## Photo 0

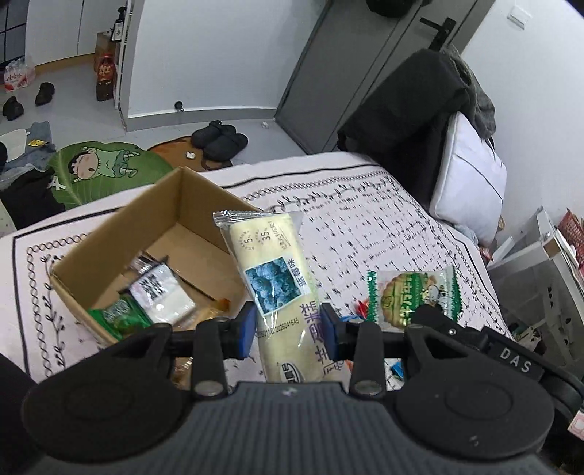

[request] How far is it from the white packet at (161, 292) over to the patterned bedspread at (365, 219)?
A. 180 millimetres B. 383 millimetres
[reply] B. 383 millimetres
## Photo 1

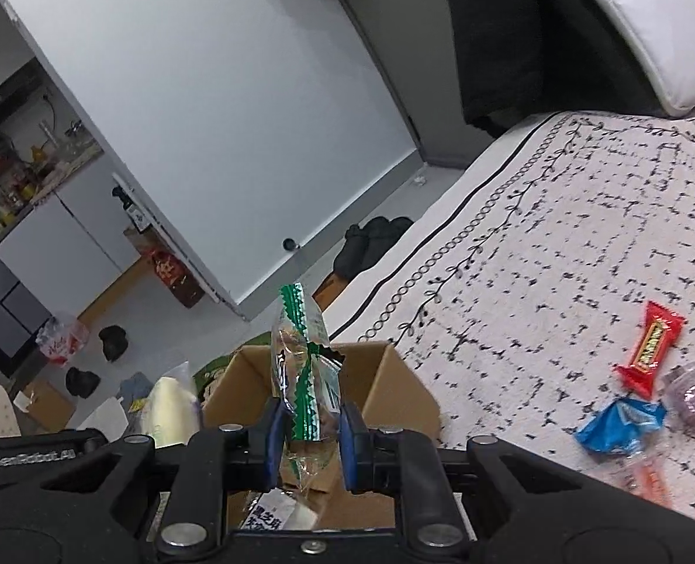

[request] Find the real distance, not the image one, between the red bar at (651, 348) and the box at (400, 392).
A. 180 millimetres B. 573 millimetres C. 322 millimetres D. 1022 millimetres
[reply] A. 180 millimetres
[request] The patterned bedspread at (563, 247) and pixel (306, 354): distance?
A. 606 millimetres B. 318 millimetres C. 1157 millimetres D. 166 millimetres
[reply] B. 318 millimetres
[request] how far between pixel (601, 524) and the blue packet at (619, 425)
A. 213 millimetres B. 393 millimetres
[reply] A. 213 millimetres
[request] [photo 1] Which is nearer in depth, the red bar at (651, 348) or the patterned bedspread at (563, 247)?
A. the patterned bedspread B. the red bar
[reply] B. the red bar
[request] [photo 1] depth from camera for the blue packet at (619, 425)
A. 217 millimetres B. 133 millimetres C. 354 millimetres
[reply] A. 217 millimetres
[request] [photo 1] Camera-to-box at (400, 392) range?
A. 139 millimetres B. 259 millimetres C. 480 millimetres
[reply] B. 259 millimetres
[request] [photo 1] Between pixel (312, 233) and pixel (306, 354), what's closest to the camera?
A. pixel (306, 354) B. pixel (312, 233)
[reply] A. pixel (306, 354)
